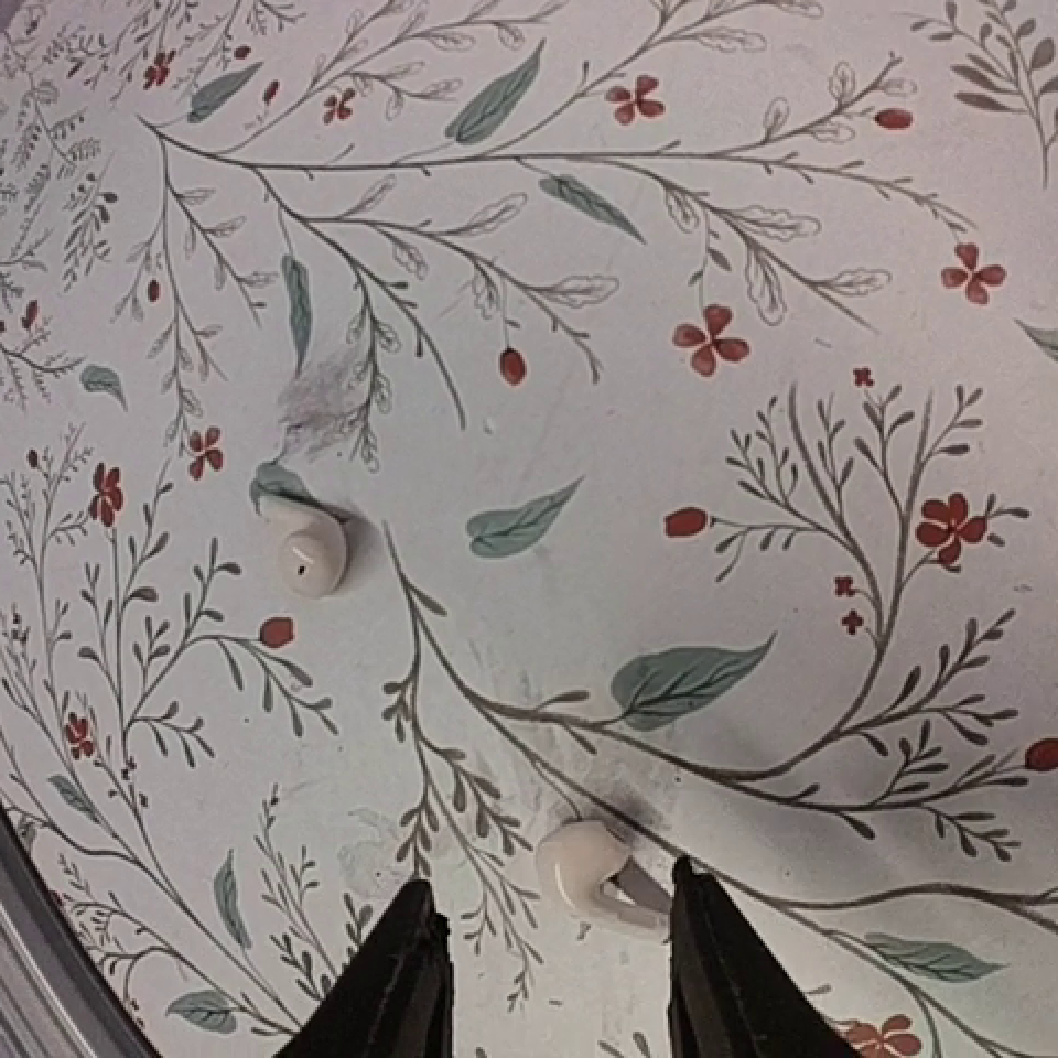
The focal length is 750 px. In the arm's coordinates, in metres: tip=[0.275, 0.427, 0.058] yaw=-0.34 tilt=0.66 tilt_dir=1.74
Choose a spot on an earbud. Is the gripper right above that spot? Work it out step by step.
Earbud: at (580, 858)
Going straight down, the gripper lands at: (644, 820)
Gap right in the image ≈ -0.010 m
Gap up in the image ≈ -0.006 m
Image right, in the arm's axes = (cos(yaw), sin(yaw)) = (cos(-0.34), sin(-0.34)) = (0.943, -0.333)
Image up, in the arm's axes = (-sin(yaw), cos(yaw)) = (0.333, 0.943)
Move = gap right * image right + gap up * image up = -0.010 * (0.943, -0.333) + (-0.006) * (0.333, 0.943) = (-0.011, -0.002) m
Goal = tip + move = (0.275, 0.427) + (-0.011, -0.002) = (0.264, 0.425) m
Length of the move = sqrt((-0.011)^2 + (-0.002)^2) = 0.011 m
Lined up (within 0.02 m)? 0.011 < 0.02, so yes
